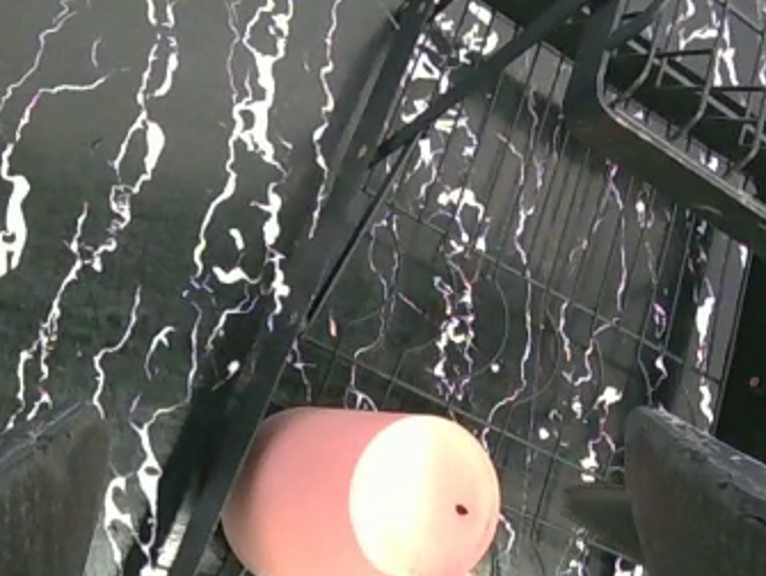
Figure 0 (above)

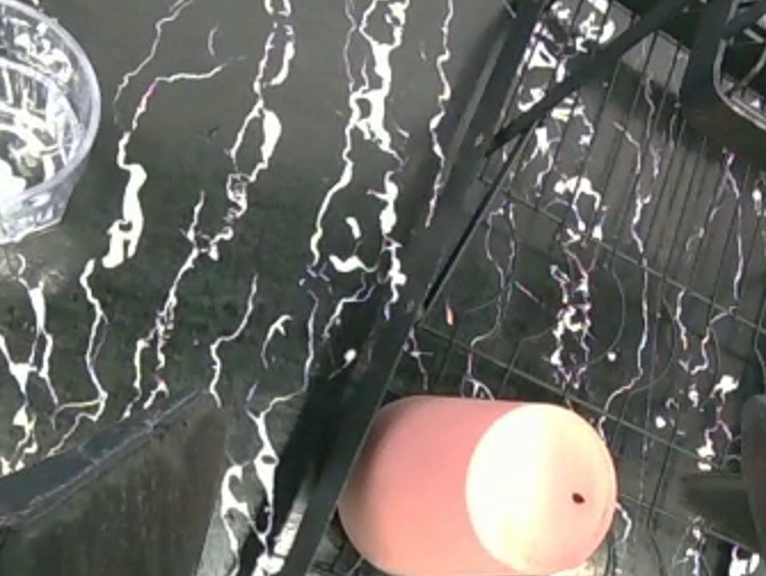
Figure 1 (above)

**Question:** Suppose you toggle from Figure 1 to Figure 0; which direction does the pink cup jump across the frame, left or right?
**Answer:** Left.

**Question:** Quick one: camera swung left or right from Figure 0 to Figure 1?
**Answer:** Left.

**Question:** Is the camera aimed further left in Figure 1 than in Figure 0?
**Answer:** Yes.

